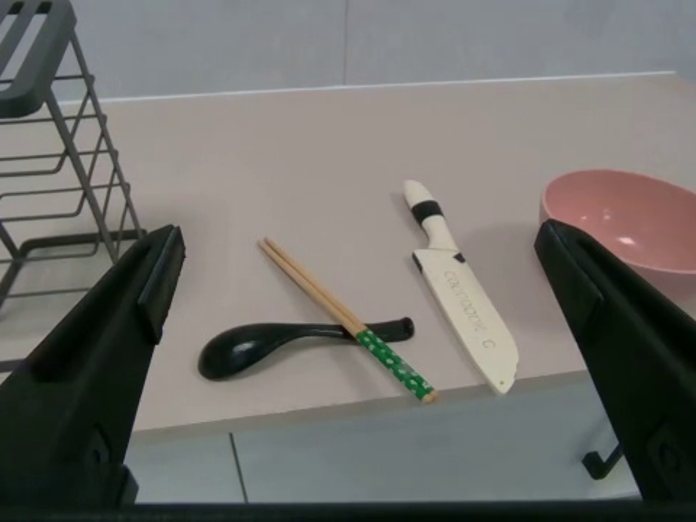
I need to know which is nearer the camera, pixel (525, 193) or pixel (299, 125).
Answer: pixel (525, 193)
I need to know which is nearer the camera, pixel (270, 485) or pixel (174, 135).
Answer: pixel (270, 485)
how far between pixel (663, 218) and pixel (174, 135)
I need it in centimetres.
Answer: roughly 58.5 cm
i need the depth for pixel (254, 315)
I need it in centimetres.
Answer: roughly 39.4 cm
Estimate how far from the lens pixel (644, 226) is. I need it in centimetres.
Answer: roughly 45.0 cm
What's the 3D distance pixel (254, 315) to pixel (644, 226) (centimetres)?
Answer: roughly 36.2 cm
In the actual world, pixel (525, 193) is how far from pixel (299, 125) (centimetres)?
Answer: roughly 32.7 cm
Estimate how far from the lens pixel (663, 218) is. I need it in centimetres.
Answer: roughly 44.3 cm
